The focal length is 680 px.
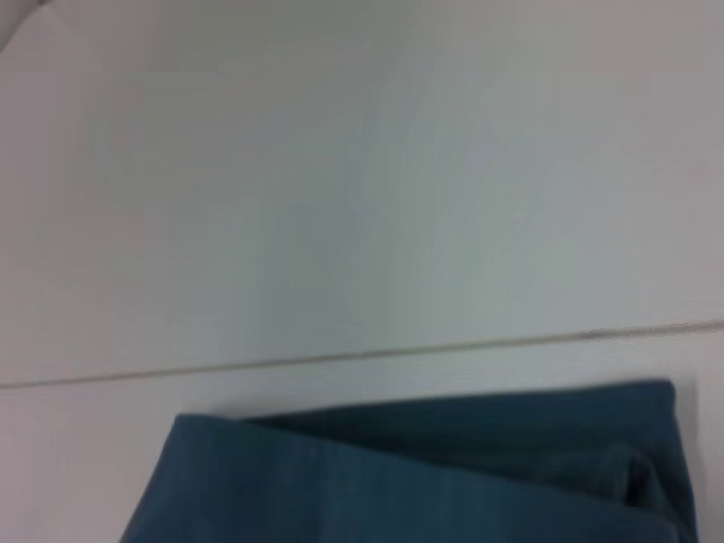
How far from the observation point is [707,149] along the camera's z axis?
14.12 inches

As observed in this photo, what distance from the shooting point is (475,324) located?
1.148 feet

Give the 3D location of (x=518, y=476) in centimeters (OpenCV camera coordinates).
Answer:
(6.0, 8.1, 27.6)

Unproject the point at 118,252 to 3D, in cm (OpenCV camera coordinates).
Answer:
(-18.9, -1.6, 52.0)

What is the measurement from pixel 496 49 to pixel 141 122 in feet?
1.089

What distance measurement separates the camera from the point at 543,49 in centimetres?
46.3

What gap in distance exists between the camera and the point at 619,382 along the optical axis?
0.968ft

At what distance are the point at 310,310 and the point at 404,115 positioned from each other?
0.537 feet

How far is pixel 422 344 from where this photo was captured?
14.03 inches

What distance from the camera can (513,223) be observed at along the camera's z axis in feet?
1.250

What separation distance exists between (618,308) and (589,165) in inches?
3.83

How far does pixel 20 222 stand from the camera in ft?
1.997

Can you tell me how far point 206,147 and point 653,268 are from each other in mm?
367

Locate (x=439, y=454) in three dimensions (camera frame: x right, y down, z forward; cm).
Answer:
(3.2, 8.2, 31.2)

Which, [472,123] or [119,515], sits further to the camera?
[472,123]

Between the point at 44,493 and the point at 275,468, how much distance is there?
17.5cm

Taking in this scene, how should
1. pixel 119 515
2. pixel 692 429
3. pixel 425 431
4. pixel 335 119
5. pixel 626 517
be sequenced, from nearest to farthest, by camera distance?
1. pixel 626 517
2. pixel 692 429
3. pixel 425 431
4. pixel 119 515
5. pixel 335 119

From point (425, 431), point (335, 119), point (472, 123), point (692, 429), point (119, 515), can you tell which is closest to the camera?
point (692, 429)

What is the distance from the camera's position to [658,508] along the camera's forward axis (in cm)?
25.1

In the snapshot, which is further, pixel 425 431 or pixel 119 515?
pixel 119 515

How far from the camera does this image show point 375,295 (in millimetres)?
390

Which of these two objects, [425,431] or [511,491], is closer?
[511,491]
